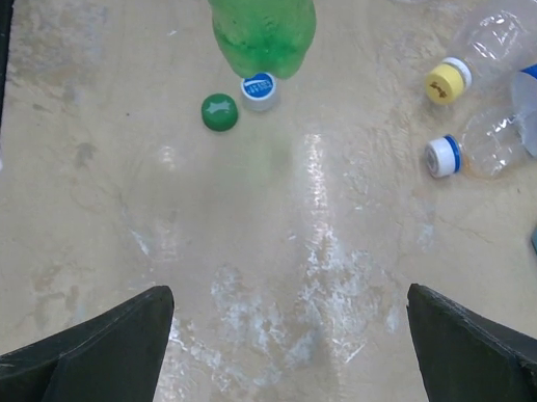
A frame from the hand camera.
(1) To give the white cap at pixel (260, 88) more sideways clearance from the yellow cap at pixel (445, 83), which way should the white cap at pixel (260, 88) be slid in the image, right or left?
(1) left (2) right
Solution: (1) left
(2) If you nudge a selection box from the yellow cap at pixel (445, 83) to the white cap at pixel (260, 88) on this image using arrow keys, do you press left or right?
(1) left (2) right
Solution: (1) left
(3) Rebuilding this photo as paper cutout layers, should the green bottle at pixel (262, 27) be placed behind the yellow cap at pixel (445, 83)?
(1) yes (2) no
Solution: (2) no
